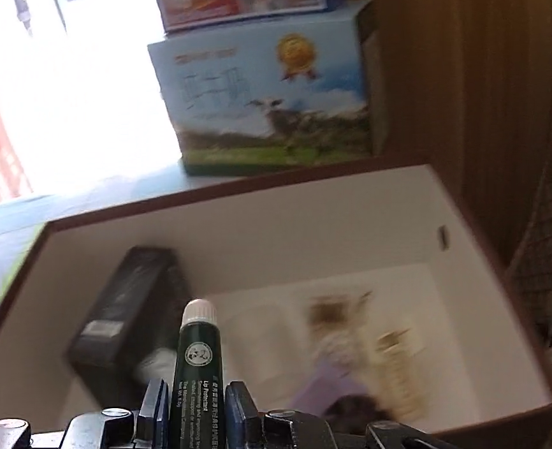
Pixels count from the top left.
Q: farther from camera: the surface at x=217, y=105 than the surface at x=417, y=103? True or false?
A: False.
Q: What's the camera's distance to the surface at x=391, y=20? A rough figure will do. Use a full sentence.
A: The estimated depth of the surface at x=391, y=20 from the camera is 671 mm.
Q: Could you tell me how far apart the surface at x=411, y=235 and the surface at x=249, y=132 really are? A rough figure will do. Use a full sentence.
A: The distance of the surface at x=411, y=235 from the surface at x=249, y=132 is about 270 mm.
Q: Depth of the surface at x=286, y=75 from the viewer? A rough figure will do. Use a full sentence.
A: The camera's distance to the surface at x=286, y=75 comes out to 543 mm.
Q: Camera distance of the surface at x=231, y=71? A rough figure will do. Use a full sentence.
A: The photo places the surface at x=231, y=71 at a depth of 563 mm.
Q: Report the depth value at the surface at x=249, y=132. A rough figure will do. Use a full sentence.
A: Measured from the camera, the surface at x=249, y=132 is 607 mm away.
